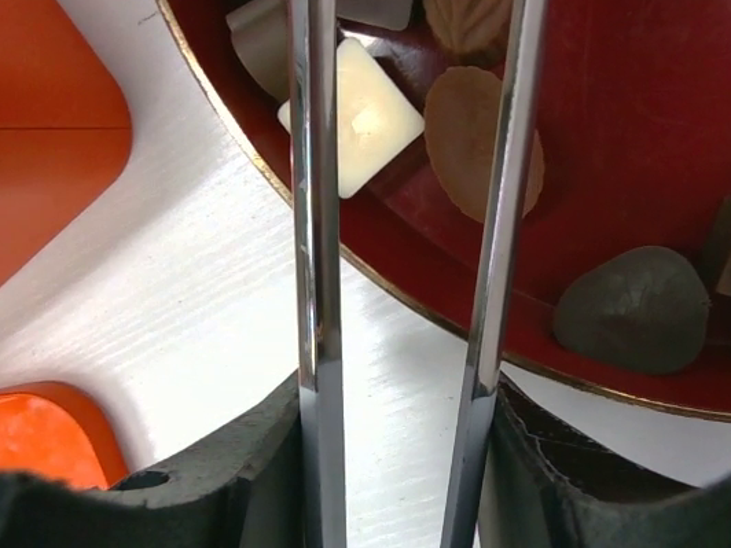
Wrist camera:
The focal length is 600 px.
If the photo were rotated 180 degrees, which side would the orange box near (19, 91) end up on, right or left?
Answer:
right
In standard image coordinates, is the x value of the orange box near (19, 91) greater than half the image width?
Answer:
no
